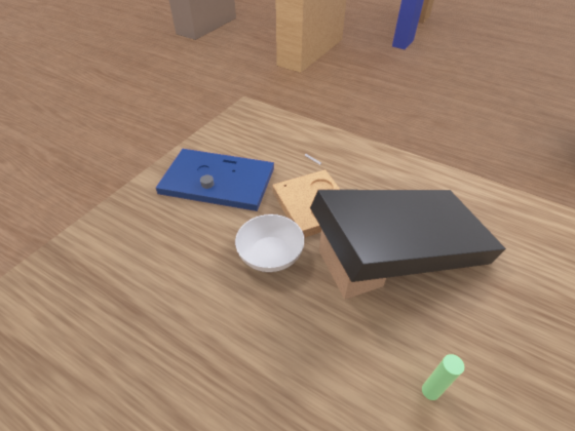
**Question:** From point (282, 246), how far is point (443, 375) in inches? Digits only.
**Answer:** 9.7

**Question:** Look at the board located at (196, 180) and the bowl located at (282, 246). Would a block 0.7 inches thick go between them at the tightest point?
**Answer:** Yes

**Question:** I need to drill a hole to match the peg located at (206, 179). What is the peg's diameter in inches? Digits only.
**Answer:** 0.8

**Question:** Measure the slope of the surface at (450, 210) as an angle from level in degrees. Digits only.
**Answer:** 18

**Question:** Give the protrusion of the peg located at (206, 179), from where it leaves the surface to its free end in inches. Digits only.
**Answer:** 0.4

